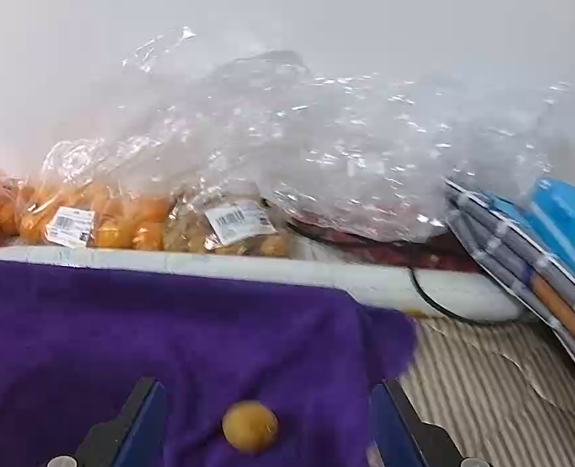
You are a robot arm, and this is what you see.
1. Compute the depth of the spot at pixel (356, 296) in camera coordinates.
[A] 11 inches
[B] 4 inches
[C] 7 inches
A
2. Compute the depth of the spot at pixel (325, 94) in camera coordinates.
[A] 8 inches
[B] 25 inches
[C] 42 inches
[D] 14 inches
D
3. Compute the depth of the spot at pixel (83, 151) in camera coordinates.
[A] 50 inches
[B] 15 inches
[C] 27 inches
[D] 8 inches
B
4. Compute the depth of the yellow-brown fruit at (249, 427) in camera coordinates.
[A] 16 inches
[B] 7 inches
B
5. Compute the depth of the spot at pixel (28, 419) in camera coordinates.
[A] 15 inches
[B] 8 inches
B
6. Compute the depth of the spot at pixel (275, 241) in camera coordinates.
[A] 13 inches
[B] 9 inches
A
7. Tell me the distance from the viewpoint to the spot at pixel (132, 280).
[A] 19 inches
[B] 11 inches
B
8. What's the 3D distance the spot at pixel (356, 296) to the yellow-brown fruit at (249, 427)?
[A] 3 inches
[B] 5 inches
B
